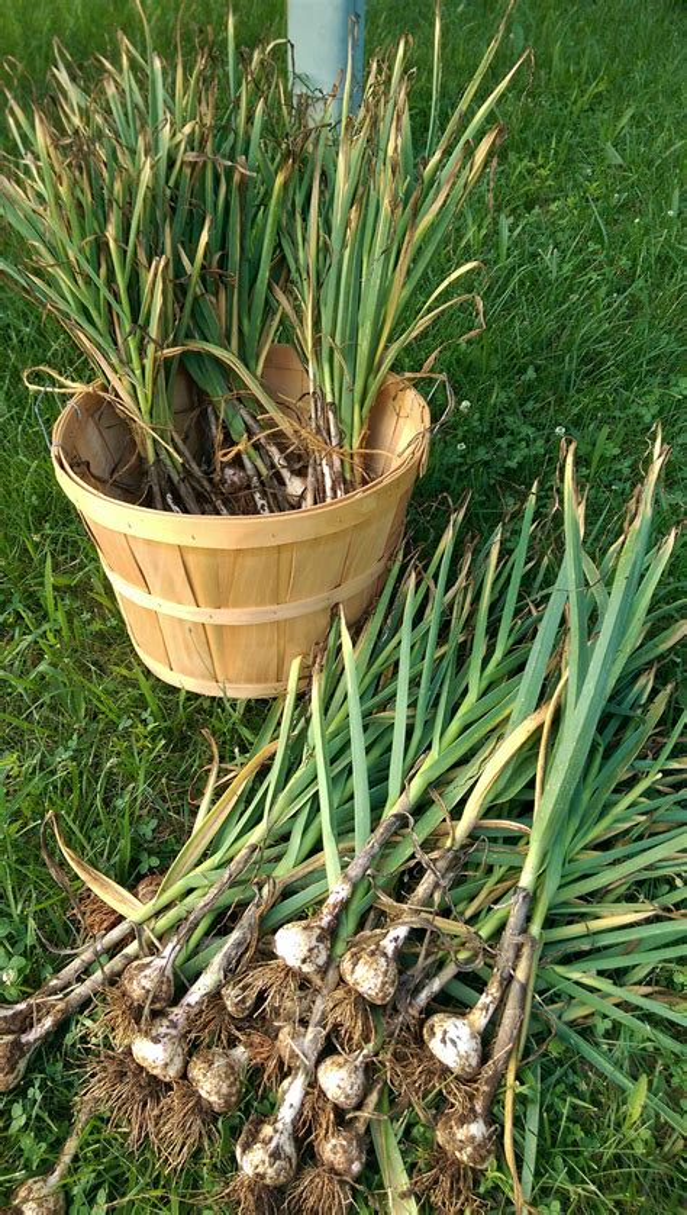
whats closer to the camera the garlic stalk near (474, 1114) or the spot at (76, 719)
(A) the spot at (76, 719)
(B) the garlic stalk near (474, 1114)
B
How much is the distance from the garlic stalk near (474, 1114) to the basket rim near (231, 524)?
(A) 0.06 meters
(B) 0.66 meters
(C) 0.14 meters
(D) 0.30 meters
B
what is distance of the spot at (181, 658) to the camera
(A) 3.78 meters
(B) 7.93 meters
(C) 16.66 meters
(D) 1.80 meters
D
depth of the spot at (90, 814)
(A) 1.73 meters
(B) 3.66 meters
A
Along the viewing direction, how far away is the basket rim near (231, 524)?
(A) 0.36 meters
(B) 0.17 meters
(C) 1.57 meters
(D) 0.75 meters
C
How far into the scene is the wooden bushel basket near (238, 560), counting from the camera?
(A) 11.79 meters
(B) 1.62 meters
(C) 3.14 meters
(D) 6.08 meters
B
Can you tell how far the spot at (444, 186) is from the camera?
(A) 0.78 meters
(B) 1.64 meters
B
